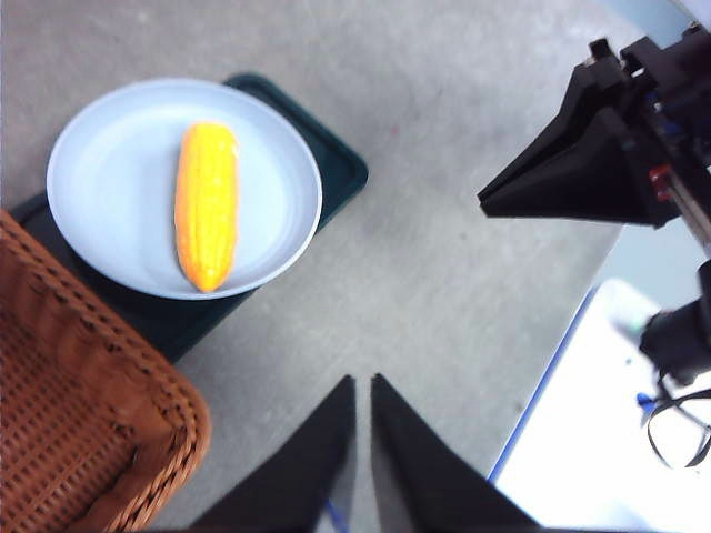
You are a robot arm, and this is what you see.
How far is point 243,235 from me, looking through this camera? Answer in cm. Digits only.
42.2
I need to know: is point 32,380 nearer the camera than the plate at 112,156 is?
Yes
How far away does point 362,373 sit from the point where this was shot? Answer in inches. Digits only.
15.8
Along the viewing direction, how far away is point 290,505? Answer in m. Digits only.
0.071
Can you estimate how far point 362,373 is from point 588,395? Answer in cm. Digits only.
20.7
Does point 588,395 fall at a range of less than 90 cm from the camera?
Yes
